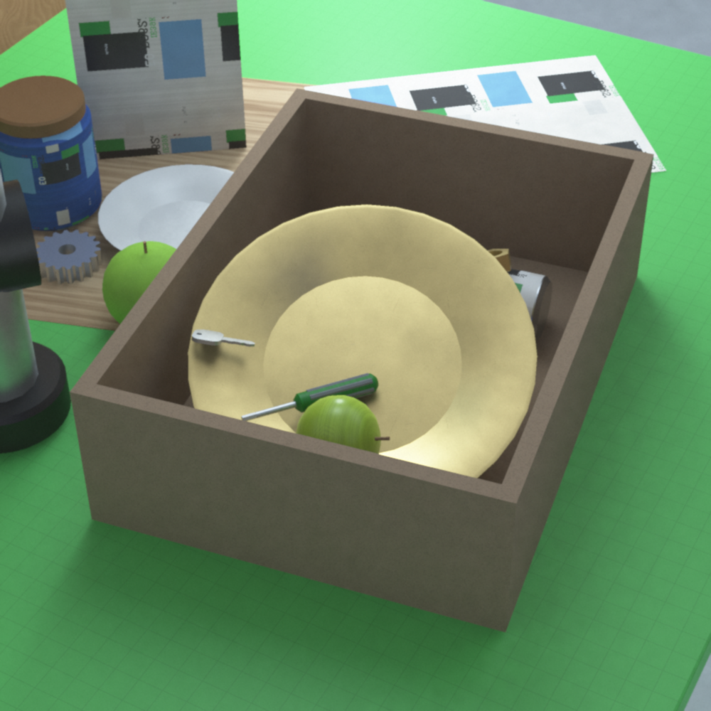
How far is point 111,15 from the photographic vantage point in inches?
52.96

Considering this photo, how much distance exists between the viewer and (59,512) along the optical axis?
1100 mm

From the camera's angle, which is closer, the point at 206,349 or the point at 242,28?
the point at 206,349

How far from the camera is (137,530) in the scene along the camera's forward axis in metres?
1.083

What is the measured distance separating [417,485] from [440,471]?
0.055ft

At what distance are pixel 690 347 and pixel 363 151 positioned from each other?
0.312 meters

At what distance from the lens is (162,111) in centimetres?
141.3

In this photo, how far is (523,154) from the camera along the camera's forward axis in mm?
1248

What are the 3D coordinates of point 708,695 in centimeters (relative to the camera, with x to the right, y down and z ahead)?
(44.5, 42.8, 197.3)

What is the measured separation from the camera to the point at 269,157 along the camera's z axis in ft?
4.059

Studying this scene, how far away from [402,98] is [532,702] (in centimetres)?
71.6

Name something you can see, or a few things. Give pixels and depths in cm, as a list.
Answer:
- gear (69, 257): 129.9 cm
- plate (376, 322): 112.9 cm

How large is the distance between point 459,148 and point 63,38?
1.772ft

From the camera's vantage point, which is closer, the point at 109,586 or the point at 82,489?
the point at 109,586

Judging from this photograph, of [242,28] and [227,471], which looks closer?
[227,471]

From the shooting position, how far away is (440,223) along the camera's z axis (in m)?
1.146

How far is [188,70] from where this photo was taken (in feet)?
4.557

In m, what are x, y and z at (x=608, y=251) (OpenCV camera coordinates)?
(0.182, -0.075, 1.126)
